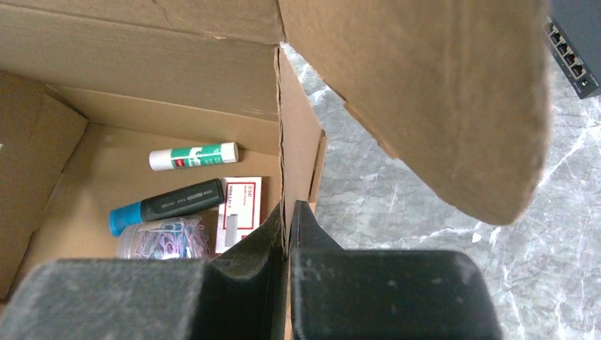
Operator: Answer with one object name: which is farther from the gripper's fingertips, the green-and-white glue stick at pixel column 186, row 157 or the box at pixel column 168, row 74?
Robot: green-and-white glue stick
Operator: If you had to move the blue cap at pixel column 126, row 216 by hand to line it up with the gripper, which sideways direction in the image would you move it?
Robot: right
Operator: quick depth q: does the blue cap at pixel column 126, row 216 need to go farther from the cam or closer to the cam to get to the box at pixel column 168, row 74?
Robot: closer
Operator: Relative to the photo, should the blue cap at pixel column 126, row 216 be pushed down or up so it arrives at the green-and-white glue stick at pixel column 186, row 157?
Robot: up
